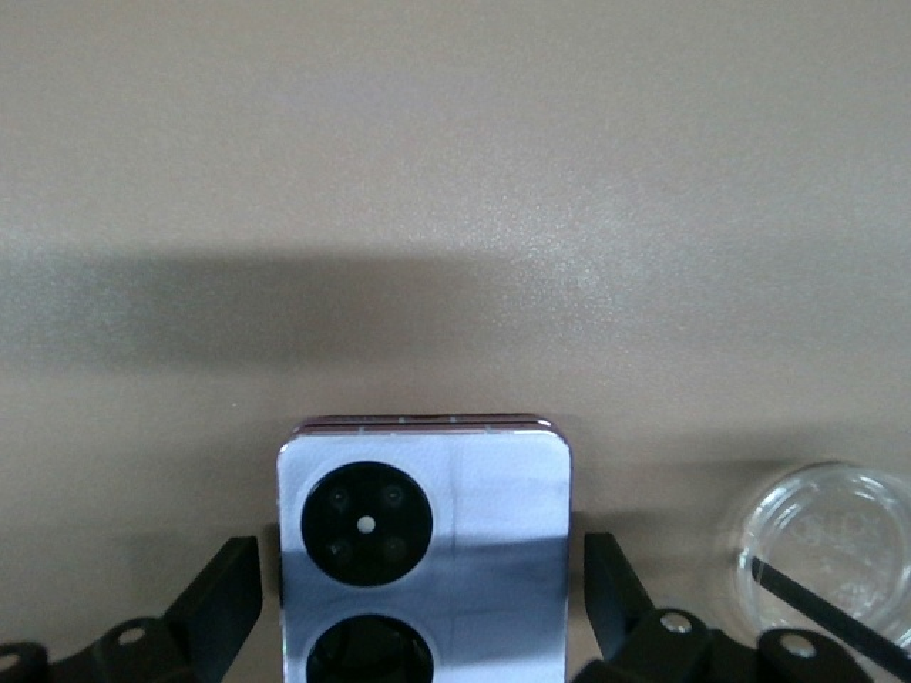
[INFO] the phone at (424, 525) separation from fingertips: 29 millimetres
